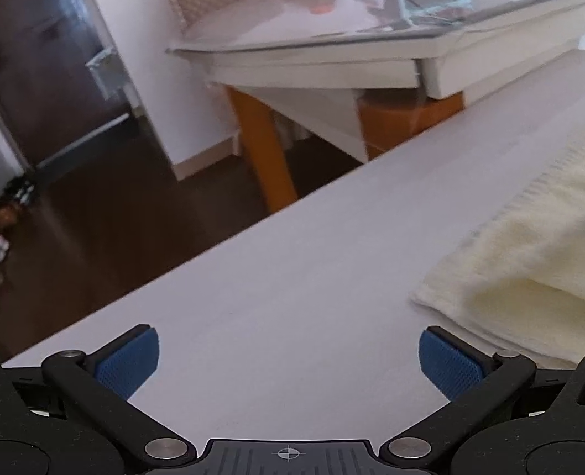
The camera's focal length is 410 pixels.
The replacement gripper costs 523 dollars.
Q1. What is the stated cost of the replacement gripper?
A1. 523 dollars

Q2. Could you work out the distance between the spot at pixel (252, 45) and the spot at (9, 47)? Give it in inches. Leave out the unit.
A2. 121.5

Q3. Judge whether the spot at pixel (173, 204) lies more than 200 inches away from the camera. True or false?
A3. false

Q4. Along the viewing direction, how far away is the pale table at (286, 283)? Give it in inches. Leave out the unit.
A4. 10.7

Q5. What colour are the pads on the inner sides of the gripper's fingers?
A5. Blue

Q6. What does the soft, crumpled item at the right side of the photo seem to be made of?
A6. Fabric

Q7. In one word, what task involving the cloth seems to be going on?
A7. Folding

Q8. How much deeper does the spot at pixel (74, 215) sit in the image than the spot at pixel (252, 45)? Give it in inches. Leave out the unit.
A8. 62.9

